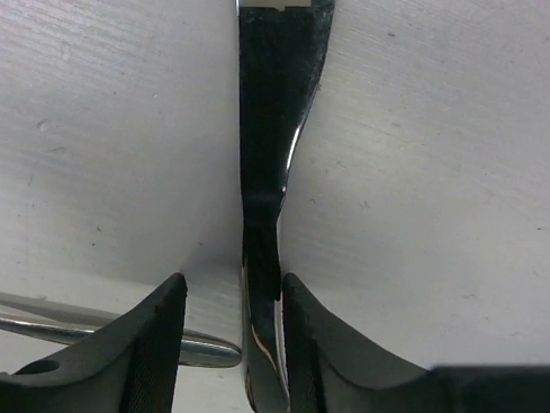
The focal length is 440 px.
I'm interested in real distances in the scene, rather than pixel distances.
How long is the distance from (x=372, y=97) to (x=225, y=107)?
3.8 cm

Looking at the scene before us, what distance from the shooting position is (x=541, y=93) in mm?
117

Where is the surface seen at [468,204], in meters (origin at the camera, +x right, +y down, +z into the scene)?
(0.058, -0.001, 0.135)

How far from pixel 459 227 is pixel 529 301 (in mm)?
45

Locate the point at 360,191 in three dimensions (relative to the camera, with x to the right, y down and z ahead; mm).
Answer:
(25, -4, 131)

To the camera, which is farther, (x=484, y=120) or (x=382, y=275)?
(x=382, y=275)

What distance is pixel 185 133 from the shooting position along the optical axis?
12.0 centimetres

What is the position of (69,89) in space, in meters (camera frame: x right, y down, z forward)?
(-0.053, -0.030, 0.112)

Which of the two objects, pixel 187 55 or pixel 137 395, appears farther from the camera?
pixel 187 55

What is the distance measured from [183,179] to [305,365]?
0.068 m

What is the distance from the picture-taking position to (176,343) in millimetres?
125

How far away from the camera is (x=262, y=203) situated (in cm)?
13.0

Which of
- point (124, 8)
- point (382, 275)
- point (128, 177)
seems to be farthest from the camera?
point (382, 275)

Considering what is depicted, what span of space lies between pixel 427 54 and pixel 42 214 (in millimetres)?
118

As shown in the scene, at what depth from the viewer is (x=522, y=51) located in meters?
0.112

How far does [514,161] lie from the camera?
0.127 m

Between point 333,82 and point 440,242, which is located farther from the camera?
point 440,242

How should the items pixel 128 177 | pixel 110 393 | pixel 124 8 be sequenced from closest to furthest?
pixel 110 393
pixel 124 8
pixel 128 177

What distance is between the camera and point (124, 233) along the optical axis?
13.7cm

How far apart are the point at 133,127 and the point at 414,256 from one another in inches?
3.76

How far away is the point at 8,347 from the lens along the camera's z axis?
164 millimetres

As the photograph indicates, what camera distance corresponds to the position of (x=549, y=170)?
5.09 inches

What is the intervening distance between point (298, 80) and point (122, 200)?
6.2 centimetres
